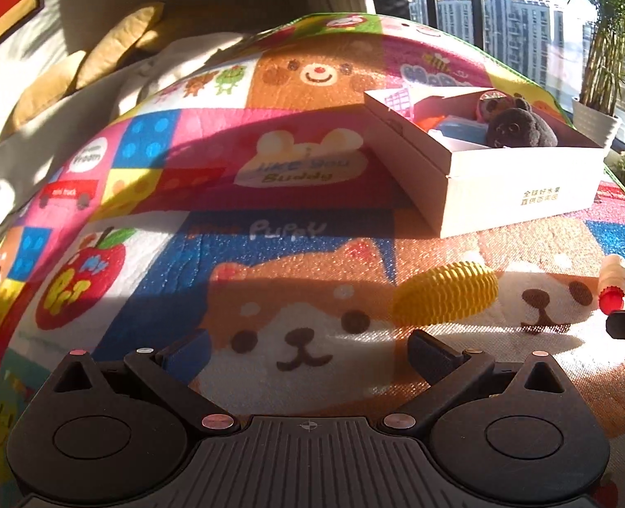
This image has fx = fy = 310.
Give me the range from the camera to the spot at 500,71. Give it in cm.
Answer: 41.3 centimetres.
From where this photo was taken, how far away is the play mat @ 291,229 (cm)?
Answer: 24.6 centimetres.
